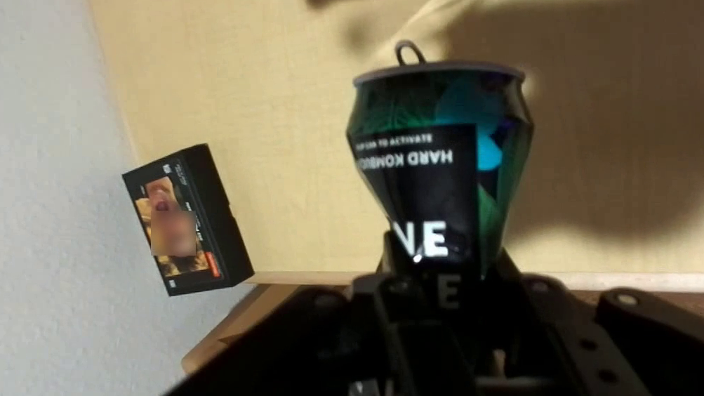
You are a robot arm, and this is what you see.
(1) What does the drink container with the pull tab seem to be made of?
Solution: Metal, likely aluminum
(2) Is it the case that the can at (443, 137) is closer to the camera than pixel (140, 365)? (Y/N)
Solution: Y.
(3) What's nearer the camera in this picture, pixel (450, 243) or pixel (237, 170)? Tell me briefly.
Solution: That would be pixel (450, 243).
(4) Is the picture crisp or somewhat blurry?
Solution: Somewhat blurry
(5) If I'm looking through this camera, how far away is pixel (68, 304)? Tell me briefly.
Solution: I'd say 70.9 cm.
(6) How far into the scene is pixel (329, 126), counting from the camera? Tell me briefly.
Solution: I'd estimate 60.0 cm.
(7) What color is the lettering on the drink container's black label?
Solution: White
